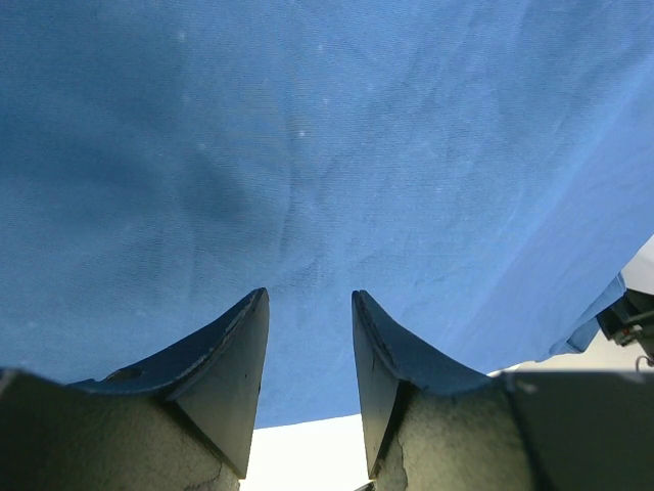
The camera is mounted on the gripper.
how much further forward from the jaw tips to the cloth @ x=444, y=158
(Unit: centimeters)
Close to 7.5 centimeters.

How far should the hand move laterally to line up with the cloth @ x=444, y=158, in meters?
For the cloth @ x=444, y=158: 0.061 meters right.

